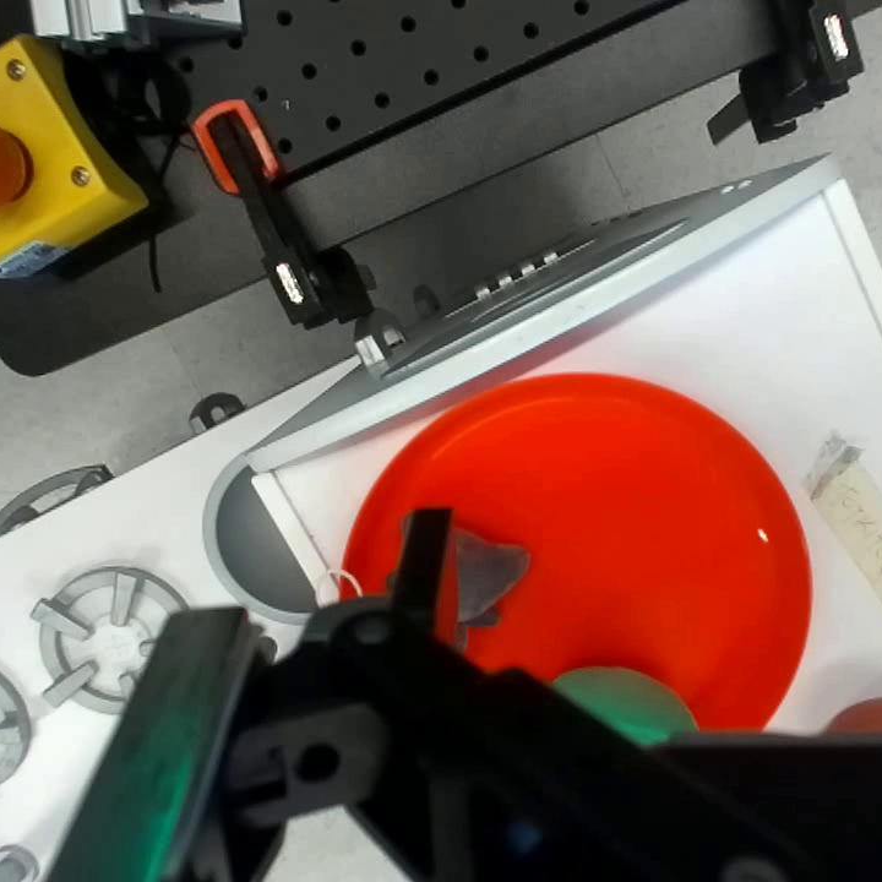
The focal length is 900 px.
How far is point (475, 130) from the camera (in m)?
0.435
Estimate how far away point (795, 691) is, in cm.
38.5
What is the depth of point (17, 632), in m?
0.766
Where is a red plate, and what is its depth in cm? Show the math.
Pixel: (583, 467)
Opposite edges: (381, 475), (809, 593)
Size in pixels = √((809 − 381)² + (593 − 475)²) = 444 px
Physical size ≈ 17.3 cm
Depth = focal length × physical size ÷ size in pixels = 900 × 17.3 ÷ 444 = 35.1 cm
